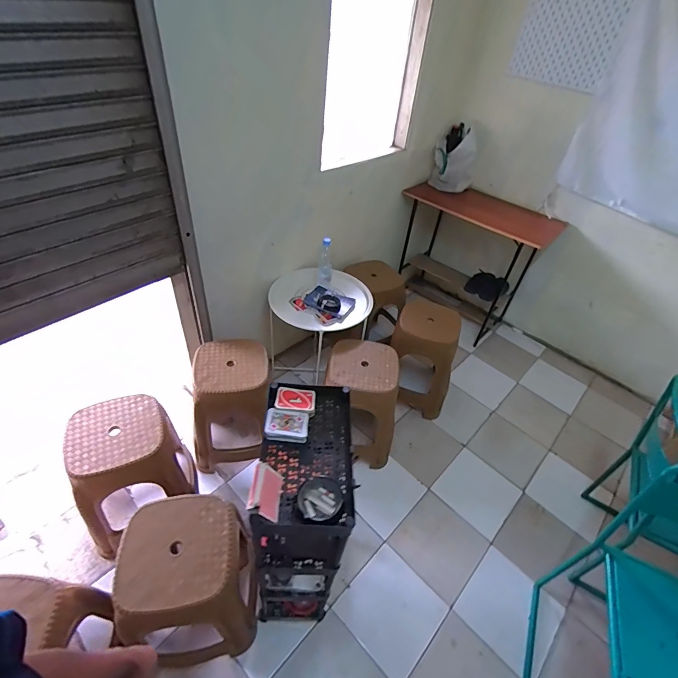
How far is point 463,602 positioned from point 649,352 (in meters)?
1.56

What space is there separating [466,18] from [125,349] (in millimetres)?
2071

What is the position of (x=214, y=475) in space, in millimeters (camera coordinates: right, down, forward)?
(-520, 570, 1594)

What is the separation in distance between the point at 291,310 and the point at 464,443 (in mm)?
1010

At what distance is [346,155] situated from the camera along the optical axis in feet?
5.82

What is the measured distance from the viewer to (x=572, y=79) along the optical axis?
1.67 meters

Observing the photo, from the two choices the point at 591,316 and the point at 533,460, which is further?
the point at 591,316

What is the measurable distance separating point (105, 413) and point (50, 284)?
41.6 cm

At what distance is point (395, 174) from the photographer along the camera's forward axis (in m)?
1.95

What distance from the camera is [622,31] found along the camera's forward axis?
4.916 ft

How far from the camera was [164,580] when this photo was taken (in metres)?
0.91

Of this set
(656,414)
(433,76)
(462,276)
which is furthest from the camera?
(462,276)

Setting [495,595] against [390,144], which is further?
[390,144]

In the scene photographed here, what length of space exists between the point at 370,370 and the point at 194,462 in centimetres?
81.2

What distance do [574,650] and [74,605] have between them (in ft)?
4.88

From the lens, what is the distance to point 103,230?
1.04 metres

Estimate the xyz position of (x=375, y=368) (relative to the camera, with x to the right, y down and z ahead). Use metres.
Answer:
(0.140, 0.112, 1.471)

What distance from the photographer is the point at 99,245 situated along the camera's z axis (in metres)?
1.06

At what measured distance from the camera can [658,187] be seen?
1638 mm

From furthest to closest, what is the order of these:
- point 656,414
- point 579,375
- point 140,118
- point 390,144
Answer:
point 579,375 > point 390,144 > point 656,414 > point 140,118

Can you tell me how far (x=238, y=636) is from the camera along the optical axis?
1.09m

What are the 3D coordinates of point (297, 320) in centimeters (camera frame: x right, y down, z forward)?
(-16.9, -7.6, 155.1)

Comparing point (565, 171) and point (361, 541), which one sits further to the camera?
point (565, 171)
